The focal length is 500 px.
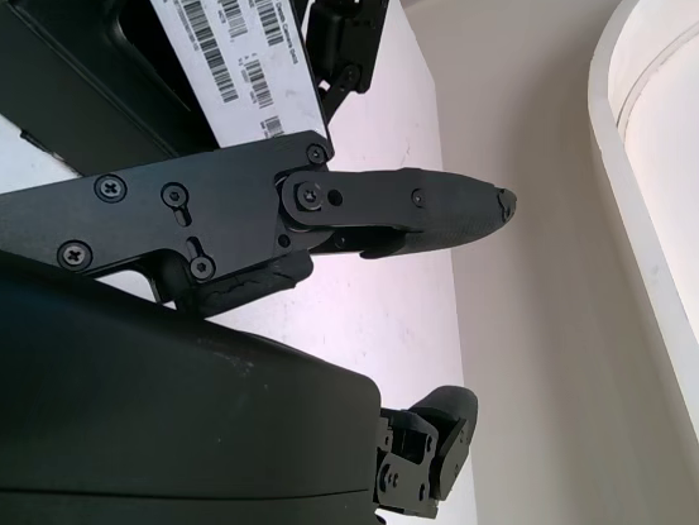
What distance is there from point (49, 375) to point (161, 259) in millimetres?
26

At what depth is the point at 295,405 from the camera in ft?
0.249

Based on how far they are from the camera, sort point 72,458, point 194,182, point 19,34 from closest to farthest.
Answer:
point 72,458 → point 194,182 → point 19,34

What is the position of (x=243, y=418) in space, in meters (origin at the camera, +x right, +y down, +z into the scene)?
(-0.015, 0.021, 0.069)

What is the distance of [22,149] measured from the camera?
0.167 metres

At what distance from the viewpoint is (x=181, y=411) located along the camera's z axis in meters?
0.063

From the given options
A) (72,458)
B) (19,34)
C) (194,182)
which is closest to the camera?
(72,458)

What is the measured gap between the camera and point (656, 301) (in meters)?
0.389

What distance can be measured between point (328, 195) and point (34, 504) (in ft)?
0.197

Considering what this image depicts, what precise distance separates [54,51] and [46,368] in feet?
0.403

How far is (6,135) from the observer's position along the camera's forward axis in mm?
162

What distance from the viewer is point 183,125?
7.01 inches

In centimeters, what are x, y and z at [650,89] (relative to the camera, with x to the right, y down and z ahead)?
(37.1, -21.3, 60.6)

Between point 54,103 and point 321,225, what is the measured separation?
11.9cm

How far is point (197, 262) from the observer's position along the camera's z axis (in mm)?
74

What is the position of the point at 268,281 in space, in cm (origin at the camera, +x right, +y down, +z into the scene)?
(-1.4, 0.3, 8.4)

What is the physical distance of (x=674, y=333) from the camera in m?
0.374

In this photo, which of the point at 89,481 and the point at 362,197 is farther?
the point at 362,197

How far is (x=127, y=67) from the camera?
0.158 metres

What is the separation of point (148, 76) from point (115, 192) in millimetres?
114

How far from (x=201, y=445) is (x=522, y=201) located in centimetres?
63.3

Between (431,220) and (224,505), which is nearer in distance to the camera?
(224,505)
